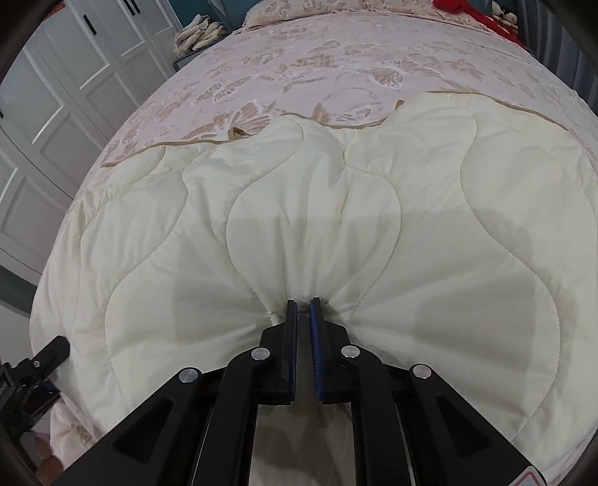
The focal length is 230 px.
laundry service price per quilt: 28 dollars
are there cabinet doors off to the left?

yes, there are pale cabinet doors with dark handles on the left.

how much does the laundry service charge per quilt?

it charges 28 dollars per quilt.

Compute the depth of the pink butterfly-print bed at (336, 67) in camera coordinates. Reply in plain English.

The camera's distance to the pink butterfly-print bed at (336, 67) comes out to 28.9 centimetres.

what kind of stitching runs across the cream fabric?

wavy, curving quilted lines

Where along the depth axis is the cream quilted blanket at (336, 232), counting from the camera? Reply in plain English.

Judging by eye, the cream quilted blanket at (336, 232) is 12.8 centimetres from the camera.

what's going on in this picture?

a black gripper is pinching a cream quilted cover laid over a bed with a pink patterned sheet, with pale cabinets to the left.

